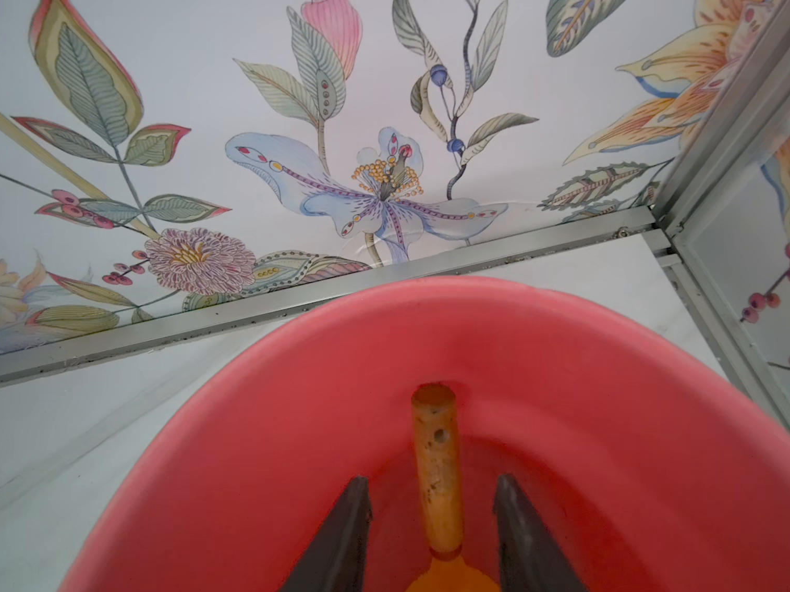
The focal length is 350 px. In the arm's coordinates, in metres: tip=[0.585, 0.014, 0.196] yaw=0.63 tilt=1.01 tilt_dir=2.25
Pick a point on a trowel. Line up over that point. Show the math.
Trowel: at (437, 466)
Spot straight below the gripper: (445, 511)
Error right in the picture ~ -0.003 m
Error up in the picture ~ 0.017 m
Picture right, in the arm's axes = (cos(yaw), sin(yaw)) = (cos(0.63), sin(0.63)) = (0.808, 0.589)
Picture up, in the arm's axes = (-sin(yaw), cos(yaw)) = (-0.589, 0.808)
Move = error right * picture right + error up * picture up = -0.003 * (0.808, 0.589) + 0.017 * (-0.589, 0.808) = (-0.012, 0.012) m
Goal = tip + move = (0.585, 0.014) + (-0.012, 0.012) = (0.573, 0.026) m
Distance to move = sqrt((-0.012)**2 + 0.012**2) = 0.017 m
Lined up already (within 0.02 m)? 0.017 < 0.02, so yes
